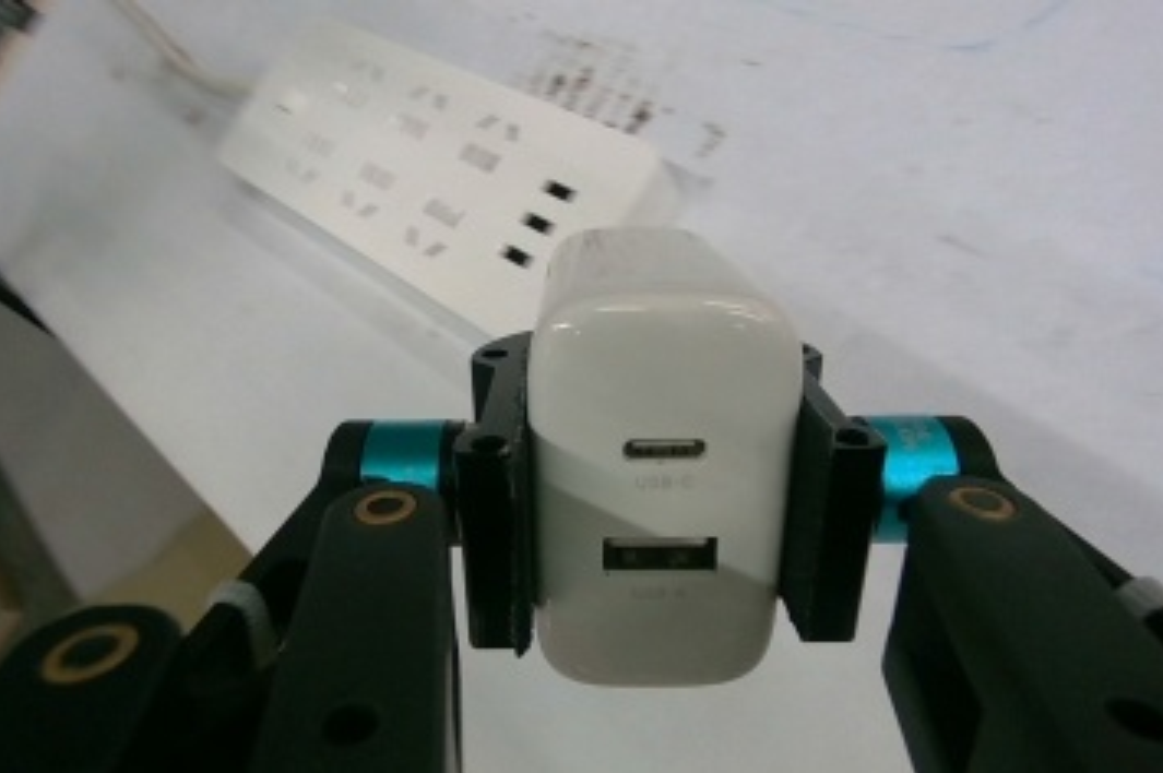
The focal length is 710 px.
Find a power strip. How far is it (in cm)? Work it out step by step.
Position in the image: (437, 168)
Endpoints: (389, 271), (504, 89)
Size in the image = sqrt((504 - 389)^2 + (271 - 89)^2) = 215 px
Real size: about 8.5 cm
Distance from the camera = focal length * real size / size in the image = 710 * 8.5 / 215 = 28.1 cm
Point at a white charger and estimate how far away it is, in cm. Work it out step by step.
Position in the image: (663, 368)
Endpoints: (535, 456), (787, 456)
Size in the image = 787 - 535 = 252 px
Real size: about 3.2 cm
Distance from the camera = focal length * real size / size in the image = 710 * 3.2 / 252 = 9.0 cm
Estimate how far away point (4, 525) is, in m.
1.60
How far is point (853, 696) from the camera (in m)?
0.20
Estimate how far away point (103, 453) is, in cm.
153.3
